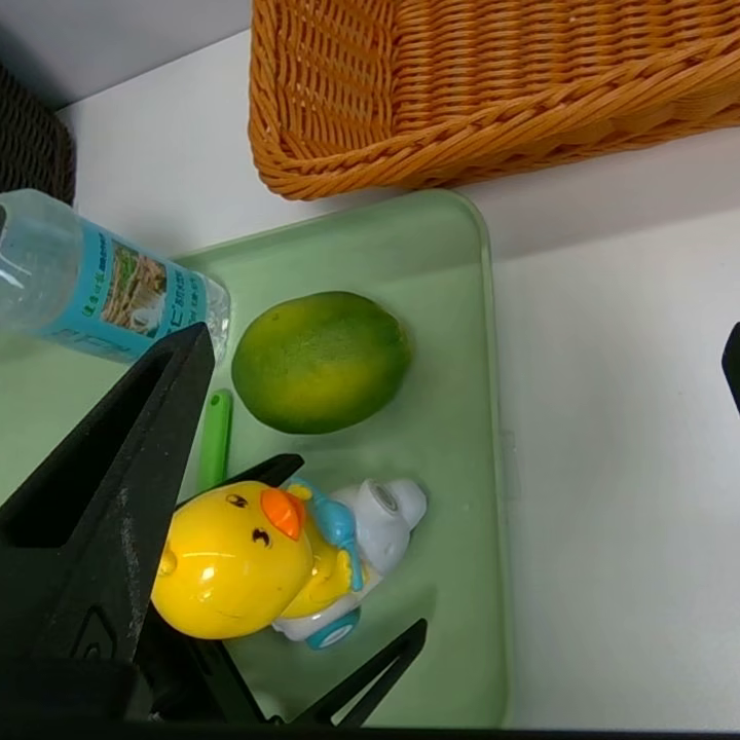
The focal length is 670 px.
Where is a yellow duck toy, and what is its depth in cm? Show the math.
Location: (254, 571)
Opposite edges: (227, 486), (268, 625)
Span in the image = √((268 - 227)² + (625 - 486)²) = 145 px
Real span ≈ 5.1 cm
Depth = focal length · real span / span in the image = 670 · 5.1 / 145 = 23.6 cm
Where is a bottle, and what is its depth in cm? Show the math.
Location: (39, 275)
Opposite edges: (25, 333), (59, 201)
Span in the image = √((59 - 25)² + (333 - 201)²) = 136 px
Real span ≈ 6.0 cm
Depth = focal length · real span / span in the image = 670 · 6.0 / 136 = 29.6 cm
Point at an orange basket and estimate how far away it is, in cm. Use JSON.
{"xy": [423, 94], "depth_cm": 36.1}
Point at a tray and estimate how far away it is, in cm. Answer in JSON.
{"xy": [400, 250], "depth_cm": 36.2}
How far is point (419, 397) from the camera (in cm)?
33.6
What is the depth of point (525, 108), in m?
0.244
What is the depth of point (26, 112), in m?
0.456
